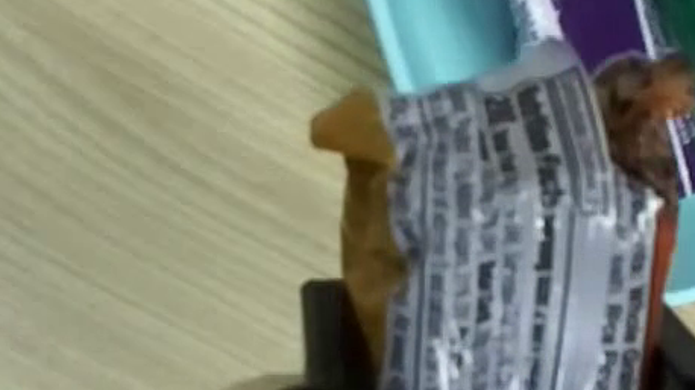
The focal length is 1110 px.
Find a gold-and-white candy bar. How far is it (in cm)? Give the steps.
Location: (509, 333)
Edges: (350, 291), (647, 327)
Size in the image = sqrt((647 - 350)^2 + (327 - 291)^2) = 299 px
Real size: about 3.8 cm
Distance from the camera = focal length * real size / size in the image = 1110 * 3.8 / 299 = 14.1 cm
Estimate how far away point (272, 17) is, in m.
0.253
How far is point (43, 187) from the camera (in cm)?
25.9
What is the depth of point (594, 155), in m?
0.139
